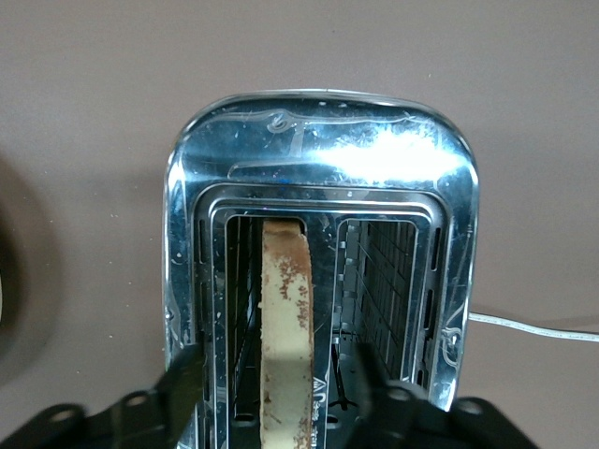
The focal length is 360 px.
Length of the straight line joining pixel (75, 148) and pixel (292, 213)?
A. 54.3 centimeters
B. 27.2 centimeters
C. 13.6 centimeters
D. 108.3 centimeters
B
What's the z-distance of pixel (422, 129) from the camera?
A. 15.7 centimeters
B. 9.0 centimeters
A
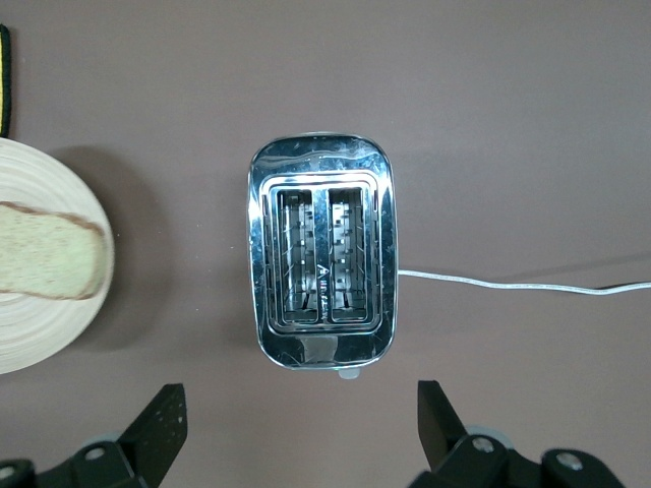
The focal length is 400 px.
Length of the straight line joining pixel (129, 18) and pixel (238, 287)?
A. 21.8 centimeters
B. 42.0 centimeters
B
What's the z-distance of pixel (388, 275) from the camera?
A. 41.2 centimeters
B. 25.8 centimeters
A
